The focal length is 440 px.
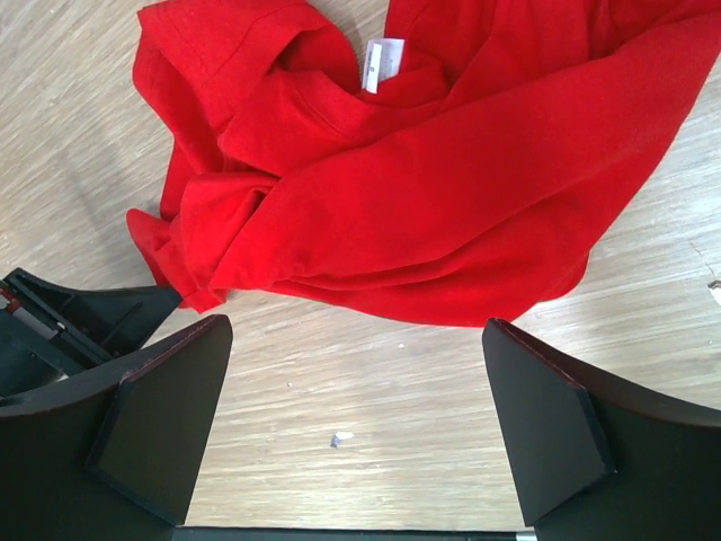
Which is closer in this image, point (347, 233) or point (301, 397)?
point (347, 233)

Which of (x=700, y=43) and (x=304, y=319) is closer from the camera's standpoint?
(x=700, y=43)

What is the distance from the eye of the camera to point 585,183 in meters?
0.206

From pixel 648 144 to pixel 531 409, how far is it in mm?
156

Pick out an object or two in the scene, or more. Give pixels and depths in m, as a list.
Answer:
- white label [383, 63]: 0.240 m

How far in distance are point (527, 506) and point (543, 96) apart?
164 mm

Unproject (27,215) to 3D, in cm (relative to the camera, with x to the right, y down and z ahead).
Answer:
(-35.1, -5.7, 45.8)

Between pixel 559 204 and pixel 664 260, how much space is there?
3.15 inches

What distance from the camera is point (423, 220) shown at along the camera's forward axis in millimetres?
229

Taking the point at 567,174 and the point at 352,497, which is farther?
the point at 352,497

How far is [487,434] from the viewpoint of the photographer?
31.1cm

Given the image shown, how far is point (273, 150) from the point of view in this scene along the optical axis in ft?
0.854

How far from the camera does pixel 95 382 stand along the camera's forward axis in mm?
84

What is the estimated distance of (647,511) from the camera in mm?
67

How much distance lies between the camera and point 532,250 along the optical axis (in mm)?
221

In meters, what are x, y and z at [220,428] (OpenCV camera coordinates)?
(-0.138, 0.155, 0.428)

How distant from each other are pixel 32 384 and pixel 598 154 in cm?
36.7

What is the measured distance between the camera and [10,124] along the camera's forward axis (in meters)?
0.426
